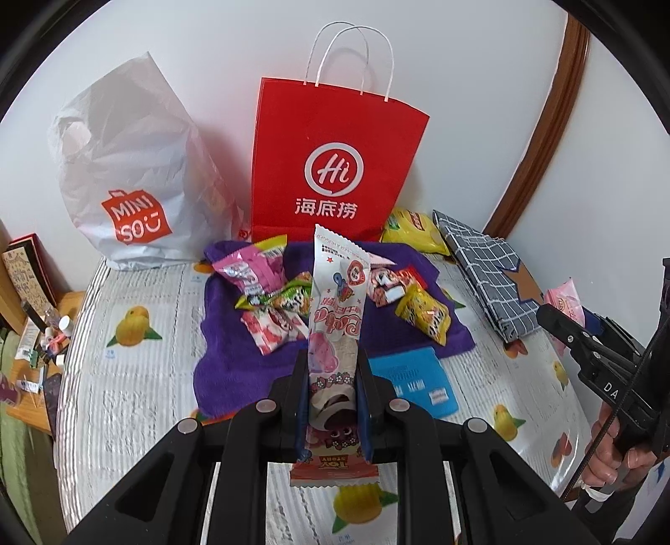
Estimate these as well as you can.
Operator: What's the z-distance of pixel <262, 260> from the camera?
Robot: approx. 305 millimetres
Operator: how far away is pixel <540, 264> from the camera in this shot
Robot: approx. 532 millimetres
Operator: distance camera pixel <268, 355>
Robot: approx. 282 millimetres
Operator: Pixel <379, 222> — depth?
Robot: approx. 418 millimetres
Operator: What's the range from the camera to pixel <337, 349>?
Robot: approx. 103 millimetres
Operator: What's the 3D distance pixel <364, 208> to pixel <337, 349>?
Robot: approx. 329 millimetres
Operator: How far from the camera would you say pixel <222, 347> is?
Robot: approx. 254 millimetres
